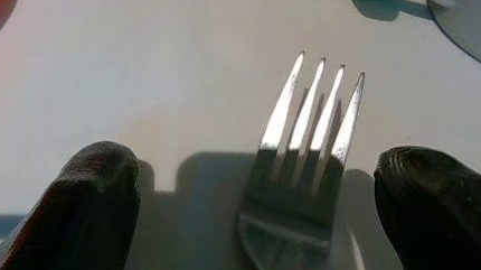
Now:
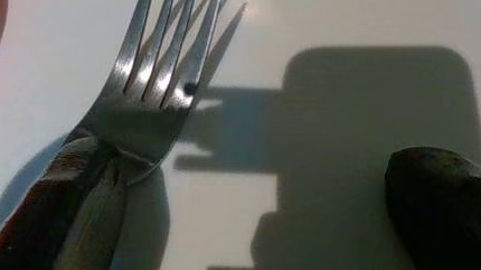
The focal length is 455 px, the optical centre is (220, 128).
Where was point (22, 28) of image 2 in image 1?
[35, 13]
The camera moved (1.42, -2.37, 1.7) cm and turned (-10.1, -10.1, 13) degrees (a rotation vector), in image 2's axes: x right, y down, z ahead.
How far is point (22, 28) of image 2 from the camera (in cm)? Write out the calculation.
Same point in image 1: (35, 13)
Lens distortion: small
With the camera's turn undone = (35, 13) rotated by (10.1, 10.1, -13) degrees = (86, -30)
Disparity in x = 86 − 22 = 64 px
Pixels from centre = 86 − 220 = -134 px
Depth = (focal length × move right − pixels from centre × move ahead) / disparity = (455 × 1.42 − (-134) × 1.7) / 64 = (646.1 − (-227.8)) / 64 = 873.9 / 64 = 13.7 cm
